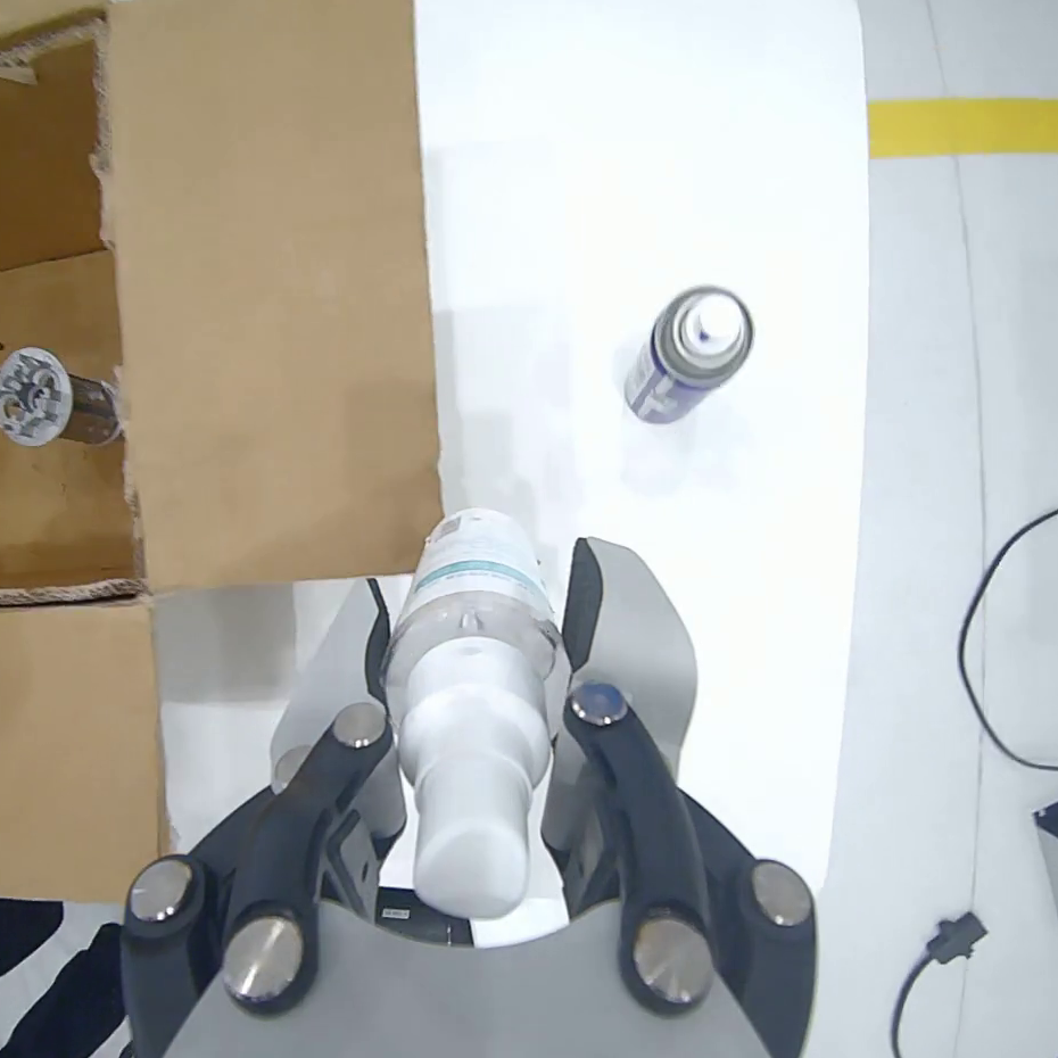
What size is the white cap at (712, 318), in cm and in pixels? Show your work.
Physical size ~ 2.7 cm
Edges: (712, 292), (712, 355)
Apparent size = 355 - 292 = 63 px
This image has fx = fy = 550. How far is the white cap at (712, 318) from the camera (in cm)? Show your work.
Distance = focal length * physical size / apparent size = 550 * 2.7 / 63 = 23.6 cm
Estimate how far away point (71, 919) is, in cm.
107.7
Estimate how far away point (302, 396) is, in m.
0.210
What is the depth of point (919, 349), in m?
0.832
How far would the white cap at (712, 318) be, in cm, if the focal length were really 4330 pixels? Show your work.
Distance = focal length * physical size / apparent size = 4330 * 2.7 / 63 = 185.6 cm
